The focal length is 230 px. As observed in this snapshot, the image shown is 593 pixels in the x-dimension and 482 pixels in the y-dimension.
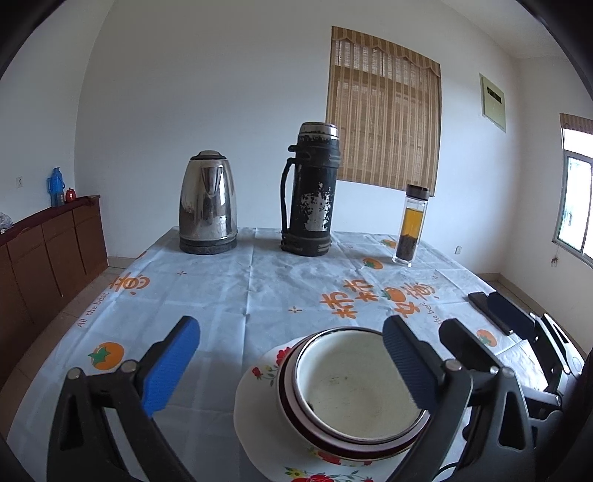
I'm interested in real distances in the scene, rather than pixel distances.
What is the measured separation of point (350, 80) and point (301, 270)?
6.123 feet

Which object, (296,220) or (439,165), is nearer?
(296,220)

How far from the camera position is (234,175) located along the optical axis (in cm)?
168.1

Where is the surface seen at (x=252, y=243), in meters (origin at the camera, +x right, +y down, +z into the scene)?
(-0.104, -0.029, 0.623)

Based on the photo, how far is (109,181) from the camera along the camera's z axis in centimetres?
156.9

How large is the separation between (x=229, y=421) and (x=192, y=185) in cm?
47.9

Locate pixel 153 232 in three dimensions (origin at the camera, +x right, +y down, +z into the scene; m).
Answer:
(-1.248, -0.196, 1.802)

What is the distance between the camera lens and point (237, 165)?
1.648m

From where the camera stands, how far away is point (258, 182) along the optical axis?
1.712 m

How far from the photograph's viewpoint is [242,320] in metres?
0.319

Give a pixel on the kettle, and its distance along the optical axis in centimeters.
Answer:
(208, 202), 50.1 centimeters

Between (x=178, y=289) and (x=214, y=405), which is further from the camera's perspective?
(x=178, y=289)

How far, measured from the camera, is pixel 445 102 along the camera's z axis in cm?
148.9

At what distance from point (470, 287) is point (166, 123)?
7.013ft

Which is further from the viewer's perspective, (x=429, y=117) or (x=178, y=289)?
(x=429, y=117)

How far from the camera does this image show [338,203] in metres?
1.874

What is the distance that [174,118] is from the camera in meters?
1.436

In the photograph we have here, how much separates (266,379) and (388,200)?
79.21 inches
